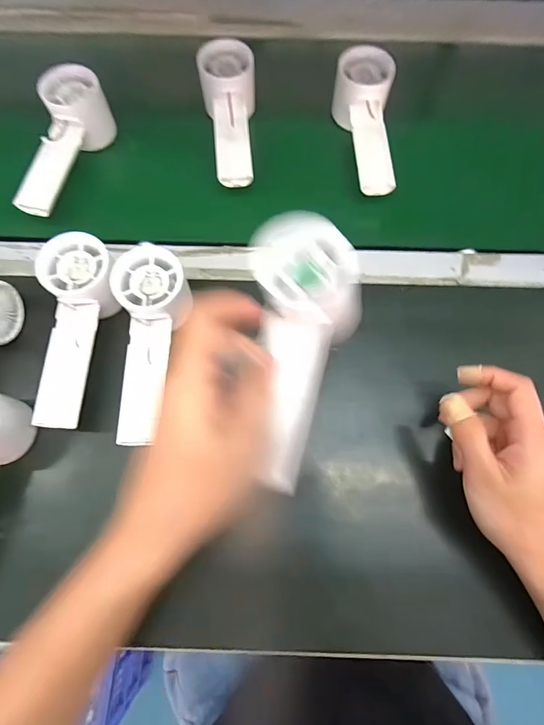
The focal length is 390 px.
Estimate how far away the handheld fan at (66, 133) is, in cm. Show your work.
Edge pixels: (79, 64), (47, 217)
Actual span ≈ 16.3 cm
Apparent span = √((79 − 47)² + (217 − 64)²) = 156 px
Distance from the camera = focal length × actual span ÷ apparent span = 390 × 16.3 ÷ 156 = 40.8 cm
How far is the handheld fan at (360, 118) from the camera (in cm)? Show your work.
Edge pixels: (363, 45), (363, 195)
Actual span ≈ 15.5 cm
Apparent span = 195 − 45 = 150 px
Distance from the camera = focal length × actual span ÷ apparent span = 390 × 15.5 ÷ 150 = 40.3 cm
